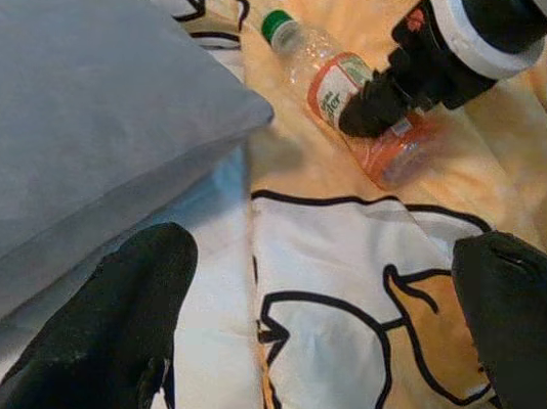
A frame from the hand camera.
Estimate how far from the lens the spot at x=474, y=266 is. 9.2 cm.
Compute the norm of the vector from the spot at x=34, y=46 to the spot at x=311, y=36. 21.3 cm.
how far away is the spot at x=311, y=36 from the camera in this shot 37.0 cm.
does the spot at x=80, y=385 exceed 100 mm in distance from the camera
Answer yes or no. No.
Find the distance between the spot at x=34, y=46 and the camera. 26.1 cm.
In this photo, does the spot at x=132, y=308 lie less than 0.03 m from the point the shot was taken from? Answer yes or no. No.
